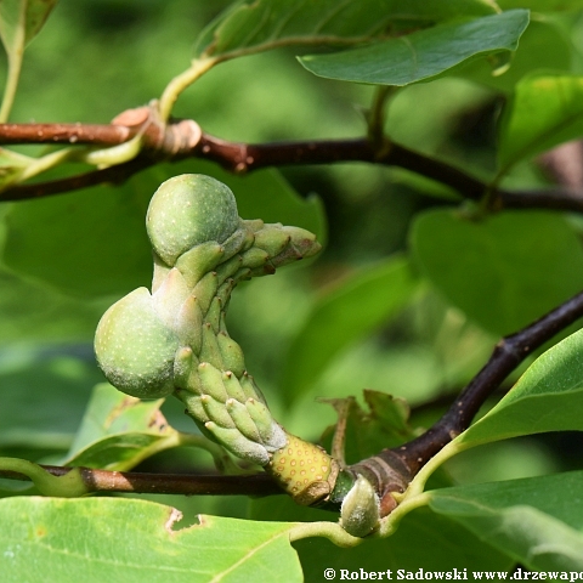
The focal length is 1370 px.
* **far object the dark shadowed leaf @ [423, 51] vs the green leaf @ [125, 228]:** The green leaf.
* **the brown branch @ [162, 482] to the pale green seed pod @ [136, 347] straight line:** 2.3 cm.
* **the brown branch @ [162, 482] depth (from camera):** 19.7 cm.
* **the damaged leaf @ [119, 431]–the green leaf @ [125, 228] distance:** 4.8 cm.
* **distance from camera to the damaged leaf @ [119, 431]:** 24.5 cm.
* **closest to lens, the pale green seed pod @ [136, 347] or the point at [130, 255]:** The pale green seed pod @ [136, 347].
